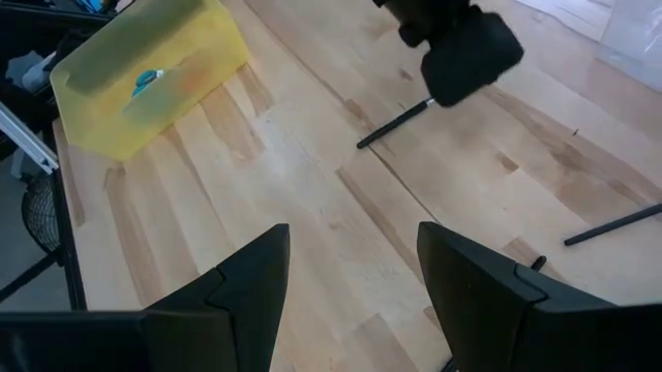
Along the line the hand is pointing, how far ahead of the fingertips does the dark rod located at (652, 211) lie (m)? No need to be exact. Reply in plain English.
About 0.13 m along the axis.
Which way is the dark rod located at (652, 211) from the fingertips, left or right, and how far (m)? No need to be exact. Reply in plain English.
0.23 m to the right.
